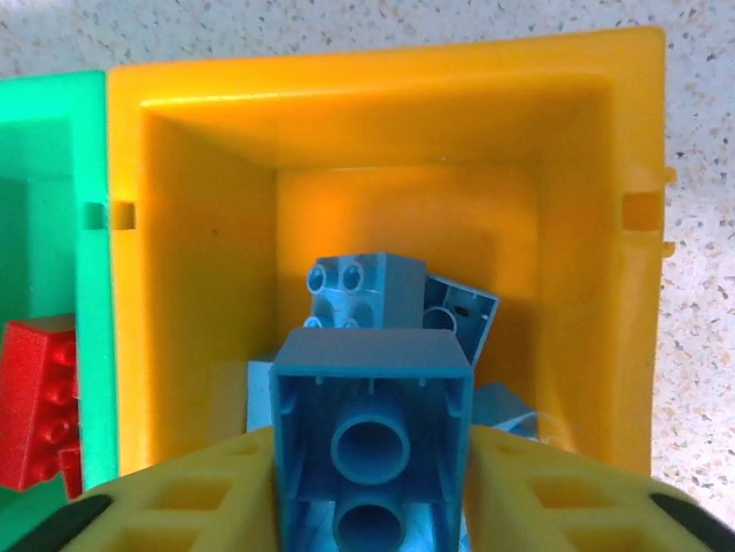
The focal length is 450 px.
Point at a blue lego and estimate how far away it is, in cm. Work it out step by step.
Pixel: (371, 403)
Opposite edges: (275, 439), (467, 439)
Apparent span = 467 - 275 = 192 px
Physical span ≈ 3.1 cm
Depth = focal length × physical span / apparent span = 450 × 3.1 / 192 = 7.3 cm
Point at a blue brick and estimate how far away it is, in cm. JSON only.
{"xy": [455, 307], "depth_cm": 14.7}
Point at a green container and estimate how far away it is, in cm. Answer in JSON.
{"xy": [54, 229], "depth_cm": 20.0}
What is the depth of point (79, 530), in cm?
5.5
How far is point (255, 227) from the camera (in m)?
0.159
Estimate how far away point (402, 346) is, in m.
0.077
